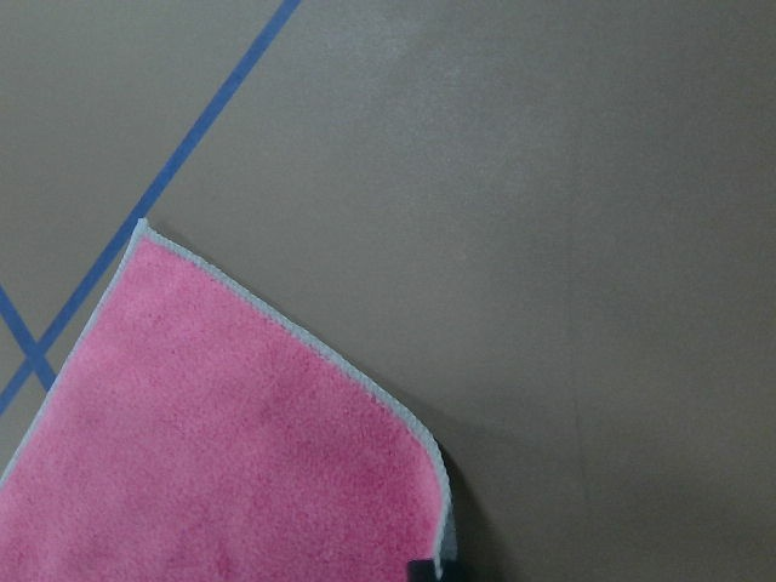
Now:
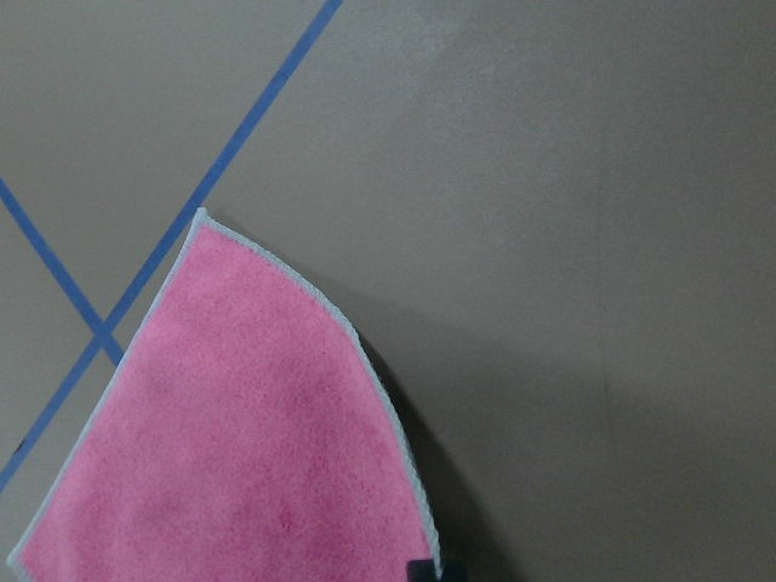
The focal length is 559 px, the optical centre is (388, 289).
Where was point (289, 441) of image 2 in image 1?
[228, 479]
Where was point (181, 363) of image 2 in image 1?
[115, 388]
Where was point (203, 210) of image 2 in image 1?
[144, 221]
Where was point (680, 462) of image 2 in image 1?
[661, 507]
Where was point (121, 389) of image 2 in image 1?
[50, 417]
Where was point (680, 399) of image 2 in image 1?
[661, 435]
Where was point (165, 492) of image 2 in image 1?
[92, 535]
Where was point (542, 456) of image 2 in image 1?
[507, 498]
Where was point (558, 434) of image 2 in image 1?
[525, 474]
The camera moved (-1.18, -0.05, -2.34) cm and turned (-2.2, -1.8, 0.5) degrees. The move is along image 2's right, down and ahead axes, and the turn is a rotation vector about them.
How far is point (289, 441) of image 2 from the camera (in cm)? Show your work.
In image 1: (228, 479)
Lens distortion: small
Corrected for the turn = (228, 479) rotated by (2.2, 1.8, -0.5) degrees = (250, 455)
Parallax in x = 250 − 289 = -39 px
Pixels from centre = 250 − 388 = -138 px
Depth = (focal length × move right − pixels from centre × move ahead) / parallax = (559 × (-1.18) − (-138) × (-2.34)) / (-39) = (-659.62 − 322.92) / (-39) = -982.54 / (-39) = 25.2 cm
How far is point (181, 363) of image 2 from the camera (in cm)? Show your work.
In image 1: (115, 388)
Lens distortion: small
Corrected for the turn = (115, 388) rotated by (2.2, 1.8, -0.5) degrees = (139, 367)
Parallax in x = 139 − 181 = -42 px
Pixels from centre = 139 − 388 = -249 px
Depth = (focal length × move right − pixels from centre × move ahead) / parallax = (559 × (-1.18) − (-249) × (-2.34)) / (-42) = (-659.62 − 582.66) / (-42) = -1242.28 / (-42) = 29.6 cm
